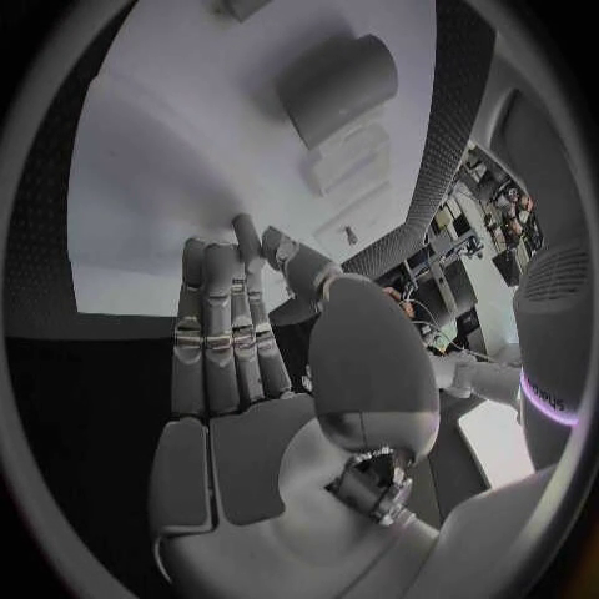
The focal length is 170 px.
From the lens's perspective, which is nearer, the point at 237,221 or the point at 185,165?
the point at 185,165

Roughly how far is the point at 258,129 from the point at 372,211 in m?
0.180

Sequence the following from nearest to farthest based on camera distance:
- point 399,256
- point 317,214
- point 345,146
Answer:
1. point 345,146
2. point 317,214
3. point 399,256

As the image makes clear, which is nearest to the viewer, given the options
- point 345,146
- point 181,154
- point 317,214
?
point 181,154

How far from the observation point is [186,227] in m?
0.115

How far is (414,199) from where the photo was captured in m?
0.230

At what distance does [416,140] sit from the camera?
118mm

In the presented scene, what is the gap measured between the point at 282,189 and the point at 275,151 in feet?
0.106

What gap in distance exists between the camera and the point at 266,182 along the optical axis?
0.388ft

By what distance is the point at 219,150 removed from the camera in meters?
0.081

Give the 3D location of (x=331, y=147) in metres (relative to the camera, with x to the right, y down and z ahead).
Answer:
(0.029, -0.095, 0.109)

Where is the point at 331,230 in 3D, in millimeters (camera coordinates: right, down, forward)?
(48, -72, 210)

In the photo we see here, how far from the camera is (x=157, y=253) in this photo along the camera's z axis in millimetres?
117

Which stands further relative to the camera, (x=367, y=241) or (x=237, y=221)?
(x=367, y=241)

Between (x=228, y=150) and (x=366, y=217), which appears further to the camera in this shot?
(x=366, y=217)

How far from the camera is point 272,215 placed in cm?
15.2

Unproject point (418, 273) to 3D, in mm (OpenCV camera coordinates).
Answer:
(1033, -163, 1165)

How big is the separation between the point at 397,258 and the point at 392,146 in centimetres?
54.1

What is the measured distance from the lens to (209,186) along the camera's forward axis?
98mm

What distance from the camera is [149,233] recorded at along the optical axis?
9.7 centimetres

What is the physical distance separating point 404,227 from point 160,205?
43.4cm

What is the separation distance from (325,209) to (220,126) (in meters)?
0.130

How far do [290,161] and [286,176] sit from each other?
0.012 m
